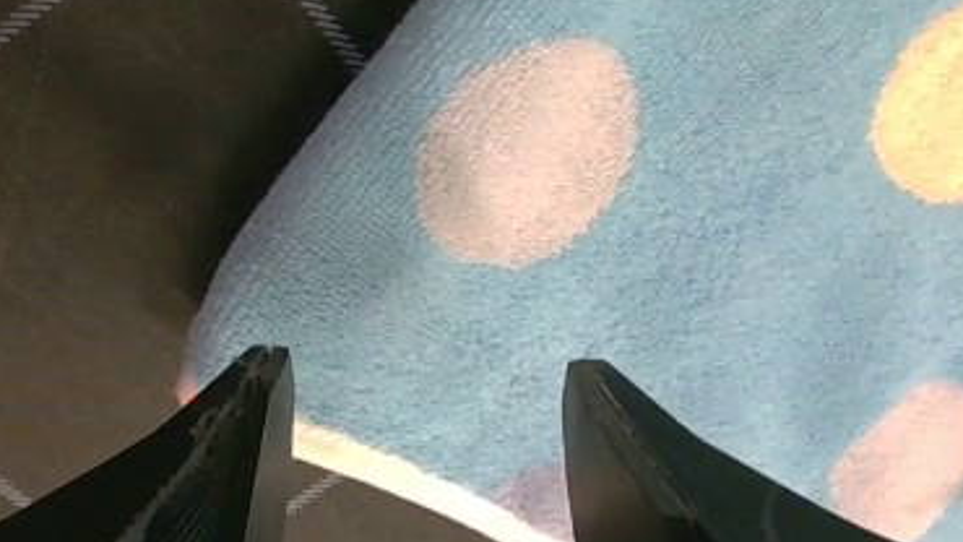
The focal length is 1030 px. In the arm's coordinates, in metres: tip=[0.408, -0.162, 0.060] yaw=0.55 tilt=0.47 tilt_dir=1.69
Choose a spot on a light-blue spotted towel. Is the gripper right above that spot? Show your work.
Light-blue spotted towel: at (839, 105)
Spot straight below the gripper: (391, 272)
Gap right in the picture ≈ 0.085 m
Gap up in the picture ≈ 0.023 m
Picture right, in the arm's axes = (cos(yaw), sin(yaw)) = (cos(0.55), sin(0.55)) = (0.853, 0.523)
Picture up, in the arm's axes = (-sin(yaw), cos(yaw)) = (-0.523, 0.853)
Move = gap right * picture right + gap up * picture up = 0.085 * (0.853, 0.523) + 0.023 * (-0.523, 0.853) = (0.060, 0.064) m
New position = tip + move = (0.408, -0.162) + (0.060, 0.064) = (0.468, -0.098) m
Length of the move = sqrt(0.060^2 + 0.064^2) = 0.088 m
Lined up (within 0.02 m)? 0.088 >= 0.02, so no
